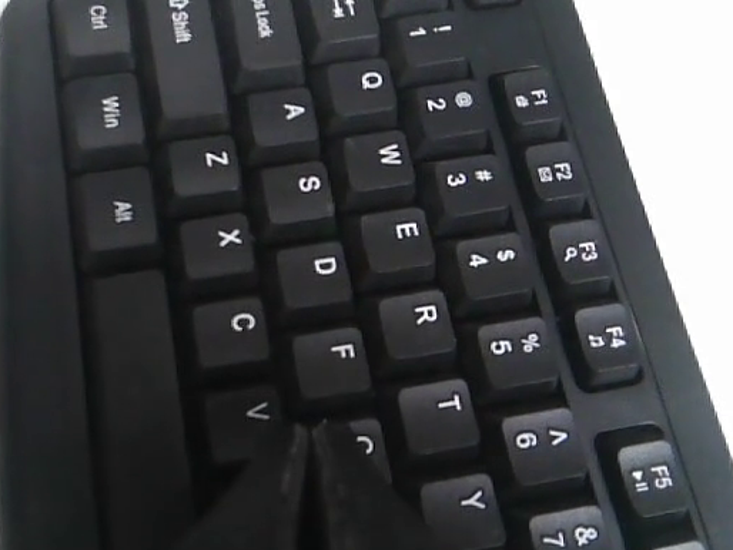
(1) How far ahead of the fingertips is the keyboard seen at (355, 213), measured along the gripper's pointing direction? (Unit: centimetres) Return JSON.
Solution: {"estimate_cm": 5.1}
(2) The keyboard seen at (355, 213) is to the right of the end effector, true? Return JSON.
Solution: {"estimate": true}
